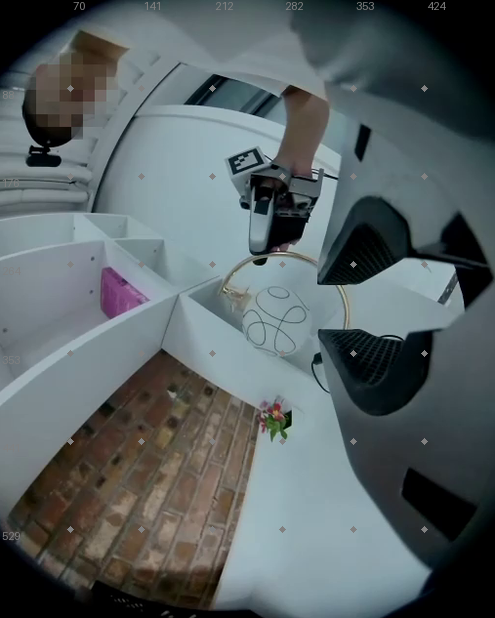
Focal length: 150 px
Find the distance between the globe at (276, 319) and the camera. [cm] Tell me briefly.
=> Its depth is about 22.2 centimetres.
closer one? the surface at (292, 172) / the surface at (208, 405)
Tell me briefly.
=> The closer one is the surface at (292, 172).
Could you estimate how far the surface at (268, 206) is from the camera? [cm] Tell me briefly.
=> Approximately 18.3 centimetres.
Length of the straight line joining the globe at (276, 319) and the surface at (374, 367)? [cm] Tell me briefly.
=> Roughly 16.1 centimetres.
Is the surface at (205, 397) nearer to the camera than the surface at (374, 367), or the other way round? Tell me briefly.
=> The surface at (374, 367).
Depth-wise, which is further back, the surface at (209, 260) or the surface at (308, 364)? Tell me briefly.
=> That's the surface at (209, 260).
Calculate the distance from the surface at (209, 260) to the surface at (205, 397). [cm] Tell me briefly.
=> 67.3 centimetres or so.
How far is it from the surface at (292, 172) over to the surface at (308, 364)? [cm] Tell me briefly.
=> 60.5 centimetres
